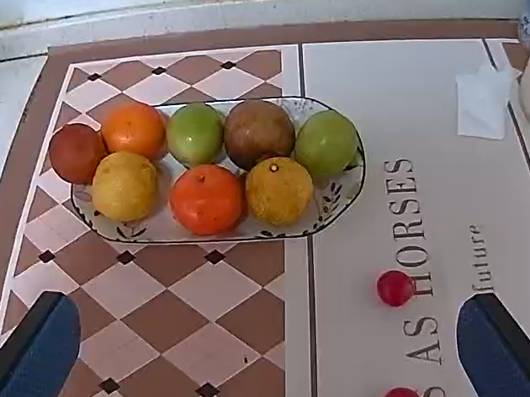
- For the paper at (x=482, y=95), the stationary target, which direction must the large green fruit at (x=328, y=140) be moved horizontally in the image?
- Right
- The gripper's maximum opening is 4.2 cm. Is the large green fruit at (x=328, y=140) too wide to go between the fingers?
- Yep
- State whether the paper at (x=482, y=95) lies to the right or left of the plate at (x=333, y=197) as seen in the image.
- Right
- Say whether the plate at (x=333, y=197) appears up or down from the paper at (x=482, y=95) in the image.
- Down
